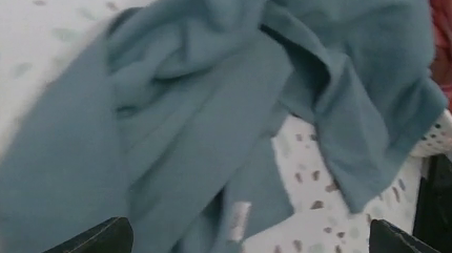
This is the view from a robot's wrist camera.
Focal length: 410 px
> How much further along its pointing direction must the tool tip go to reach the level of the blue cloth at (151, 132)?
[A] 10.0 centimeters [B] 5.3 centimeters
A
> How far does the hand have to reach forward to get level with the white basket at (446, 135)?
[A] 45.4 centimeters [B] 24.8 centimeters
B
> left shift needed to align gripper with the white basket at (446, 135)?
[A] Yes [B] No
B
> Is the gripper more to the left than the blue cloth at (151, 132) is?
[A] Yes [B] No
B
